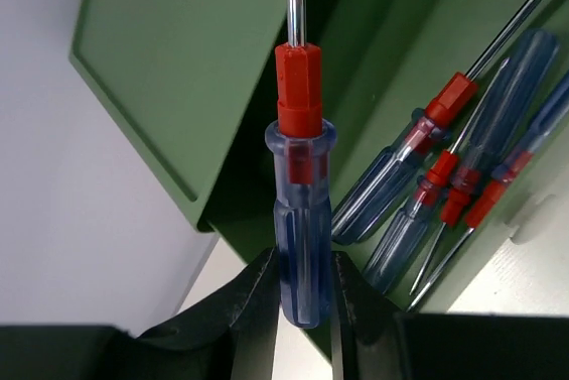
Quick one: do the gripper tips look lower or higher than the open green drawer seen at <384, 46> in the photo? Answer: lower
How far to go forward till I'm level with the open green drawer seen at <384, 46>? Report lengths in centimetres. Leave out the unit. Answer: 11.4
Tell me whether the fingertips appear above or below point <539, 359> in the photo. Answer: above
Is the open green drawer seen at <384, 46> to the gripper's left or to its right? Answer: right
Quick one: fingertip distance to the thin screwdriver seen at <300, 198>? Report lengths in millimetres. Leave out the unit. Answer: 36
